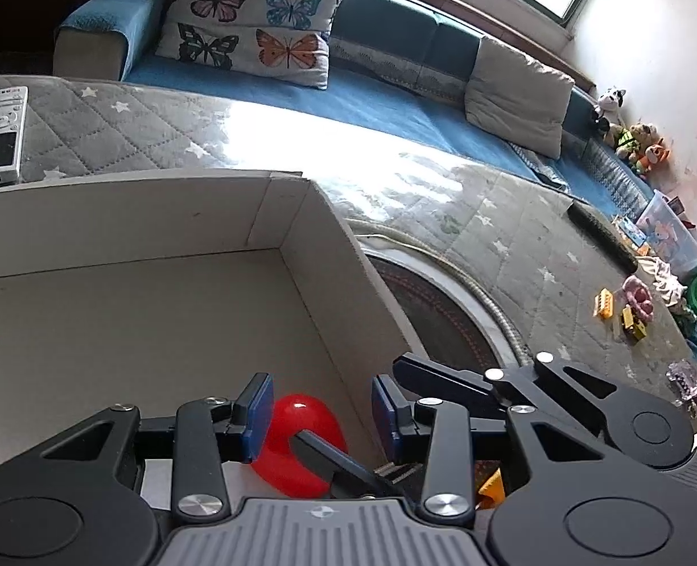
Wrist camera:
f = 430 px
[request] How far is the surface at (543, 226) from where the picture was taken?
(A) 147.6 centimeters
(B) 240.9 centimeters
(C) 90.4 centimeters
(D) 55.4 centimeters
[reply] D
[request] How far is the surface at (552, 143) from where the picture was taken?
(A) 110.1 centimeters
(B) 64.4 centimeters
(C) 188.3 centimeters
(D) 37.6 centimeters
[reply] C
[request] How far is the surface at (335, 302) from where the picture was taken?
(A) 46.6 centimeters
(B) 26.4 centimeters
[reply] B
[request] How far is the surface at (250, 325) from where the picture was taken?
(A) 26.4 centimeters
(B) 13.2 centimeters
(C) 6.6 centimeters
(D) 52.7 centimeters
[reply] A
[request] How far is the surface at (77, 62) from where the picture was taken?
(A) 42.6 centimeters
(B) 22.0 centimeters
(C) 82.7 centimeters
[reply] C
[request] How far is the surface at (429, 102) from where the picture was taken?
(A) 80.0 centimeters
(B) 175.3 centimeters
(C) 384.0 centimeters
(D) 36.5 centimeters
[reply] B
